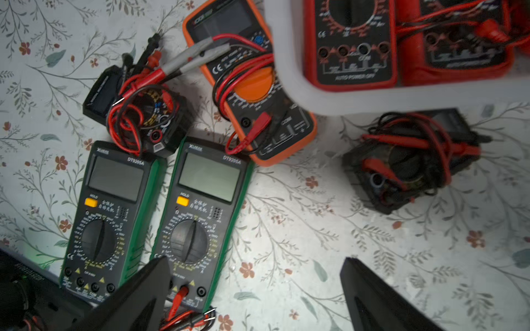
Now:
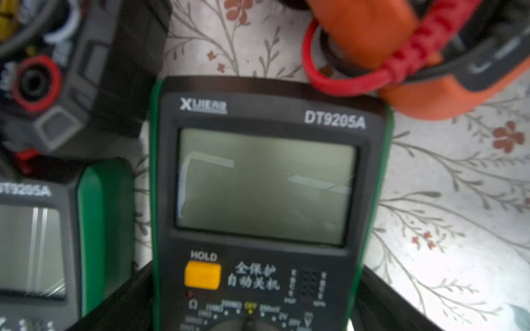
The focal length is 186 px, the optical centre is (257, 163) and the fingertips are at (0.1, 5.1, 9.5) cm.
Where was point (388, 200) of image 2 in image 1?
[263, 198]
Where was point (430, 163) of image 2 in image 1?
[281, 186]
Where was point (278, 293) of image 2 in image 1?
[205, 214]
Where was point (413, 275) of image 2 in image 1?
[270, 235]
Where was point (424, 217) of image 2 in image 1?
[277, 209]
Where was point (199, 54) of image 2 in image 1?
[201, 128]
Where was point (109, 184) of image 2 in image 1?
[160, 166]
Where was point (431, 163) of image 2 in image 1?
[281, 186]
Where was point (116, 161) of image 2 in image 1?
[164, 159]
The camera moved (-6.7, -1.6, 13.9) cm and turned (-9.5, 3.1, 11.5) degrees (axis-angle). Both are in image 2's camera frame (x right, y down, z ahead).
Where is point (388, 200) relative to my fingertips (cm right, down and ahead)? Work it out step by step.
In image 1: (263, 198)
Lens distortion: small
Corrected for the turn = (263, 198) rotated by (9.5, -3.1, -11.5) degrees = (257, 166)
Shift in x = 257 - 388 = -131 px
Pixels from centre = 257 - 257 = 0 px
Depth = (focal length * move right - pixels from centre * move ahead) / shift = (186 * (-6.7) - 0 * 13.9) / (-131) = (-1246.2 - 0) / (-131) = -1246.2 / (-131) = 9.5 cm
Right of the camera = (x - centre x) * depth / focal length = (388 - 257) * 9.5 / 186 = 6.7 cm
Down from the camera = (y - centre y) * depth / focal length = (200 - 163) * 9.5 / 186 = 1.9 cm
Offset = (right, down, depth) - fingertips = (6.7, 1.9, 9.5) - (0.1, 5.1, 9.5) = (6.6, -3.2, 0.0) cm
Between the fingers? no
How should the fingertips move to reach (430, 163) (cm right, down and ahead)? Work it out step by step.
In image 1: (281, 186)
Lens distortion: small
Corrected for the turn = (281, 186) rotated by (9.5, -3.1, -11.5) degrees = (272, 151)
Shift in x = 272 - 430 = -158 px
Pixels from centre = 272 - 257 = 15 px
Depth = (focal length * move right - pixels from centre * move ahead) / shift = (186 * (-6.7) - 15 * 13.9) / (-158) = (-1246.2 - 208.5) / (-158) = -1454.7 / (-158) = 9.2 cm
Right of the camera = (x - centre x) * depth / focal length = (430 - 257) * 9.2 / 186 = 8.6 cm
Down from the camera = (y - centre y) * depth / focal length = (163 - 163) * 9.2 / 186 = 0.0 cm
Offset = (right, down, depth) - fingertips = (8.6, 0.0, 9.2) - (0.1, 5.1, 9.5) = (8.5, -5.1, -0.3) cm
Between the fingers? no
